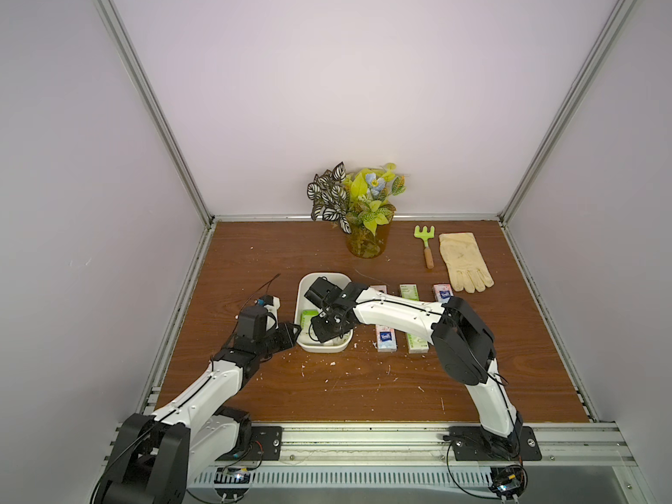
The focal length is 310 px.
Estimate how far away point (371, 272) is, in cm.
108.4
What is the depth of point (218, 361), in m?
0.62
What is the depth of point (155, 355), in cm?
94.9
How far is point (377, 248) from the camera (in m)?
1.11
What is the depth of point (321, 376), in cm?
85.5
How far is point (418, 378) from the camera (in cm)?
85.1
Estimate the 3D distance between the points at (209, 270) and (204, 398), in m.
0.65
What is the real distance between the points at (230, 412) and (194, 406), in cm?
21.1
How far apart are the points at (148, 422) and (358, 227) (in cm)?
68.9
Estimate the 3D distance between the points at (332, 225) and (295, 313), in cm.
28.2
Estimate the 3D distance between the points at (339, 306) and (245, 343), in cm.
22.1
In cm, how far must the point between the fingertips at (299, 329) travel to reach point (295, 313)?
4.7
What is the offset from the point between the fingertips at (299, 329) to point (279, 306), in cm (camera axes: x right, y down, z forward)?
-4.9, -7.6, -4.6
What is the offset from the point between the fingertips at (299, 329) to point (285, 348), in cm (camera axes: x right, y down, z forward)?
-2.3, 2.1, -9.9
